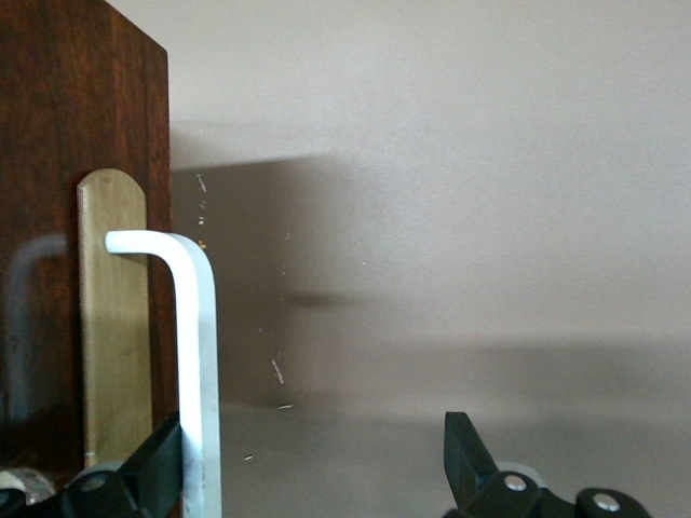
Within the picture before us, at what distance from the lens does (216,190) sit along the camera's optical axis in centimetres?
29.3

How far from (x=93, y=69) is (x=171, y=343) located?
0.355 ft

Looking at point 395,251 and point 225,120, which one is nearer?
point 395,251

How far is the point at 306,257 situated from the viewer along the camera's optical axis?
11.02 inches

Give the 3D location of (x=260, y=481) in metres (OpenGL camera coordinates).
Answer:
(-0.062, -0.153, -0.291)

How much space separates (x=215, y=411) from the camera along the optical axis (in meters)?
0.138

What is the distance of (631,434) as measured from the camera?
238 mm

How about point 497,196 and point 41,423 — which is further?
point 497,196

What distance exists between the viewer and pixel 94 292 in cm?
14.2

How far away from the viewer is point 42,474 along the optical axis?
128 millimetres

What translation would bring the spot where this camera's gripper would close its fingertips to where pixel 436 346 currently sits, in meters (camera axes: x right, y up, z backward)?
(0.065, 0.010, -0.098)

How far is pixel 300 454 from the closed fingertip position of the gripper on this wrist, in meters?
0.139

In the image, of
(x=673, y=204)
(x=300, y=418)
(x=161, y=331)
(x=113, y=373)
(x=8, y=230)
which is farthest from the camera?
(x=300, y=418)

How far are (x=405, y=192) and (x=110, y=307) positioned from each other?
0.584ft

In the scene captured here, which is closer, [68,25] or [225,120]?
[68,25]

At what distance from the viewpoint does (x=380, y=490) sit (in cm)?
27.2

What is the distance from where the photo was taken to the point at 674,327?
23.2 cm

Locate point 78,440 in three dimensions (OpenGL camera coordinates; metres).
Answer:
(-0.090, -0.059, -0.137)

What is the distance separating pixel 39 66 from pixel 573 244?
0.855 ft

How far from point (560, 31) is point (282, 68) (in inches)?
6.80

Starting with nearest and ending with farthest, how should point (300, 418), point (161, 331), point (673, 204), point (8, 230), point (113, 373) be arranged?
point (8, 230) → point (113, 373) → point (161, 331) → point (673, 204) → point (300, 418)

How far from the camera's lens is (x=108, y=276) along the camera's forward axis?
147 mm

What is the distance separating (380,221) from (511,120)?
0.099 m

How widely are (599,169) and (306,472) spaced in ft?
0.871

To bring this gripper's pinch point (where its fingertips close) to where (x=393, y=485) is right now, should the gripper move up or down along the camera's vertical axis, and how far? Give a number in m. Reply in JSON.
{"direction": "down", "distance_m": 0.082}

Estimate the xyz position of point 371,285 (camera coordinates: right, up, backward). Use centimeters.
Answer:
(1.5, -1.4, -27.0)

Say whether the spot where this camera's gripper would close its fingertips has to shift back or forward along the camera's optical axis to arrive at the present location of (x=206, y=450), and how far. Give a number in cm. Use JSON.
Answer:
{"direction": "back", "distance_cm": 3.0}
